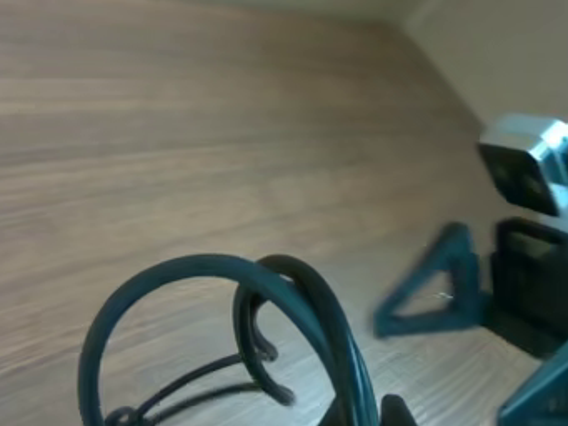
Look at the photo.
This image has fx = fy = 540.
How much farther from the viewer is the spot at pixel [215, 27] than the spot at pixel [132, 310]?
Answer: It's 11.4 inches farther away.
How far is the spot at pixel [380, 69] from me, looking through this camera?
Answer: About 34.6 inches from the camera.
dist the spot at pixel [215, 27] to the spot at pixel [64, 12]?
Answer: Just about 7.2 inches.
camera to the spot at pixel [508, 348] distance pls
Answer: It's roughly 23.5 inches from the lens.
